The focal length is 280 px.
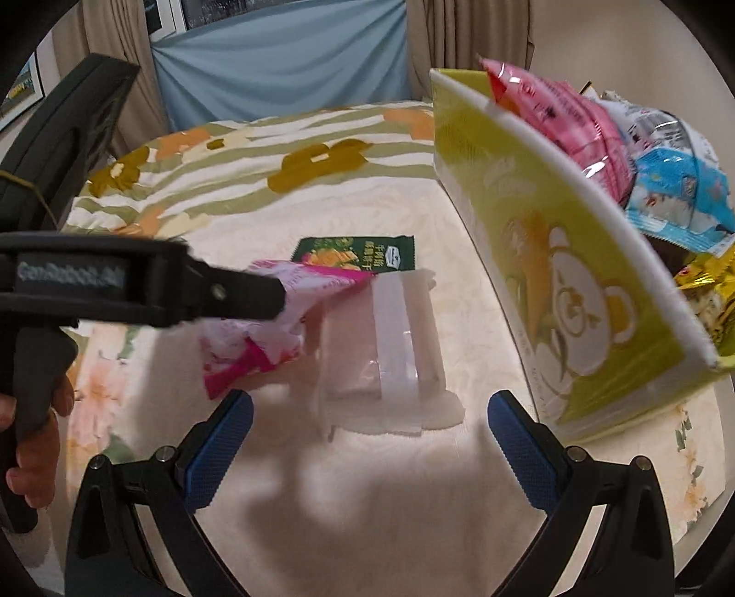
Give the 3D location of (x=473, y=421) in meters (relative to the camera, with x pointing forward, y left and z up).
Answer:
(0.155, -0.063, -0.066)

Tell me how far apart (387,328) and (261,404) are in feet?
0.306

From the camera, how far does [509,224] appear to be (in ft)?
0.506

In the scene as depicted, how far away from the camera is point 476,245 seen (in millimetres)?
223

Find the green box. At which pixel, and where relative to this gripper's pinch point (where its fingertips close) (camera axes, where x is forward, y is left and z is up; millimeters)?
(573, 275), offset (-30, -88, 53)

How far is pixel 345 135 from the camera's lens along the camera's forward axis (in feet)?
2.309

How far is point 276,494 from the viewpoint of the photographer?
133mm

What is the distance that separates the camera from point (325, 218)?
25.2 centimetres

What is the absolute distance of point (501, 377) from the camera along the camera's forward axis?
169 millimetres

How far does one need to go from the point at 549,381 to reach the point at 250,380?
186mm

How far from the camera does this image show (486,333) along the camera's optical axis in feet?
0.611

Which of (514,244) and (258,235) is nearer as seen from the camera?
(514,244)

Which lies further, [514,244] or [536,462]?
[514,244]

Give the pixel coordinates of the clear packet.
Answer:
[386, 348]

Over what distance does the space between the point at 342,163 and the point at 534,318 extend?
618 mm

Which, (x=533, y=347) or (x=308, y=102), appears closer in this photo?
(x=533, y=347)

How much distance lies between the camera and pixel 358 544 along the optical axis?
0.384 ft

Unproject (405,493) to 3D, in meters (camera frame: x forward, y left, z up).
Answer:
(0.134, -0.020, -0.102)

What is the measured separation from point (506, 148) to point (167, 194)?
92.1 centimetres
